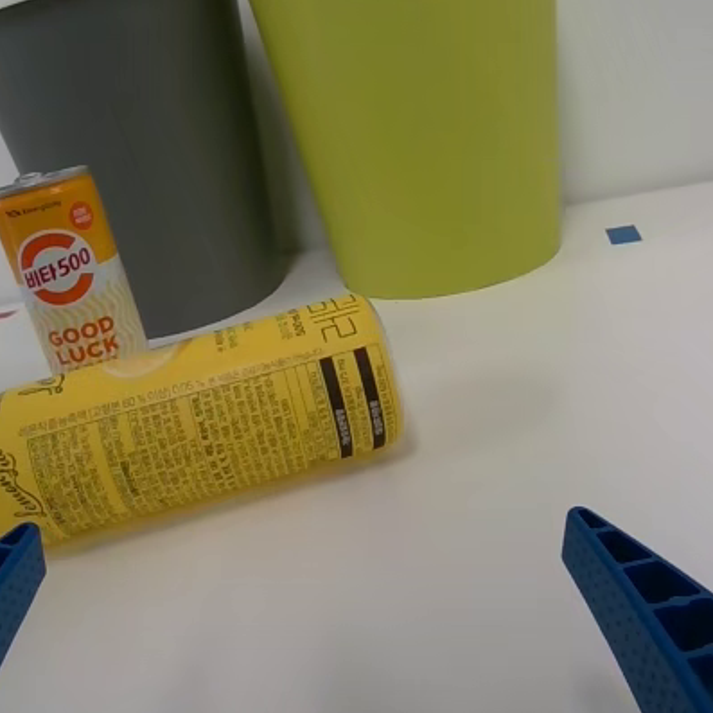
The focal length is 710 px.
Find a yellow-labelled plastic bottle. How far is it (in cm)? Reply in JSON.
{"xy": [173, 424], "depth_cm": 25.6}
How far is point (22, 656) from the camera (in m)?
0.228
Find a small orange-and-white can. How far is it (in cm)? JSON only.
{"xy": [63, 277], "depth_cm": 33.6}
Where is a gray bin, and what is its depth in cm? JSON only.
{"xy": [148, 124], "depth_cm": 44.7}
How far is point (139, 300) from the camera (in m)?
0.493
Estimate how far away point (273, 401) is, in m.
0.258
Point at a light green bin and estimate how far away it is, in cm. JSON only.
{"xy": [424, 70], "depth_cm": 38.9}
